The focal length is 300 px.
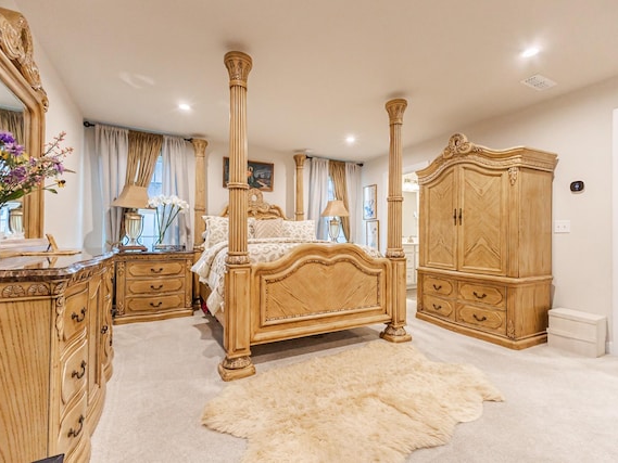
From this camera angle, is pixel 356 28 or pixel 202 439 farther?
pixel 356 28

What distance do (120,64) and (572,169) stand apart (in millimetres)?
4304

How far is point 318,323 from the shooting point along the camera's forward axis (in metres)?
2.51

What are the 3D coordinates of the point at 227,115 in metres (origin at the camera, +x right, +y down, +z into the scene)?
(-0.98, -1.40, 3.59)

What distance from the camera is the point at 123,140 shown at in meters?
4.01

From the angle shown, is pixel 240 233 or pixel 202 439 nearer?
pixel 202 439

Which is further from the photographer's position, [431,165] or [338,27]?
[431,165]

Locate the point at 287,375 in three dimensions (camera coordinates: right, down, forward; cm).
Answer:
(-15, 103, 212)

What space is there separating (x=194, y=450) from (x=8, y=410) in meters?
0.80

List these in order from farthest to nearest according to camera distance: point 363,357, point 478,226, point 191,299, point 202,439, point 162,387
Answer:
point 191,299 → point 478,226 → point 363,357 → point 162,387 → point 202,439

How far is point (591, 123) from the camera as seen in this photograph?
2790mm

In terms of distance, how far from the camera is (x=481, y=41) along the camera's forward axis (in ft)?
7.15

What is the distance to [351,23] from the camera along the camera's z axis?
6.61 feet

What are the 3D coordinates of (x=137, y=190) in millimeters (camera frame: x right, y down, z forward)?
(-2188, -525, 3794)

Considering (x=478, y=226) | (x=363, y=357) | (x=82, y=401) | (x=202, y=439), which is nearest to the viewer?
(x=82, y=401)

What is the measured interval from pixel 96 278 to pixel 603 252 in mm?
3957

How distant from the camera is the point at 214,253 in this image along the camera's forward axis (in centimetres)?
307

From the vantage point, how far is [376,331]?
10.5 feet

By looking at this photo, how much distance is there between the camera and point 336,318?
259 cm

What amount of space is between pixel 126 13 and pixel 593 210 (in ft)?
13.5

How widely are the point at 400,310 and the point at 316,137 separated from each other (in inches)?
109

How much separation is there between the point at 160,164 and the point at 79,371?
368 centimetres

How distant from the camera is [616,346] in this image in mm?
2574
